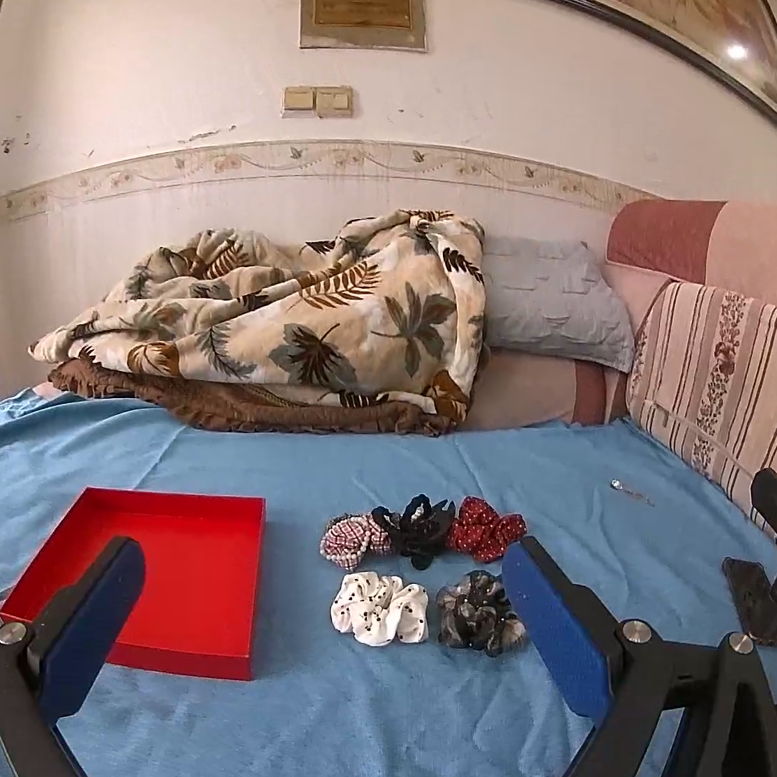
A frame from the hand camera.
For the red-white checked scrunchie at pixel <349, 540> versus the grey pillow at pixel <553, 303> in the camera frame, the vertical direction is down.
Which way the grey pillow at pixel <553, 303> moves to reach the white dotted scrunchie at pixel <379, 609>, left or right in the image: left.
For the empty red tray at pixel <160, 579> to get to the grey pillow at pixel <553, 303>, it must be dragged across the image to the right.
For the red-white checked scrunchie at pixel <349, 540> to get to the red dotted scrunchie at pixel <484, 531>, it must be dragged across the image to the right.
Taking the dark patterned scrunchie at pixel <478, 612> as reference, the empty red tray at pixel <160, 579> appears on the left side in the photo.
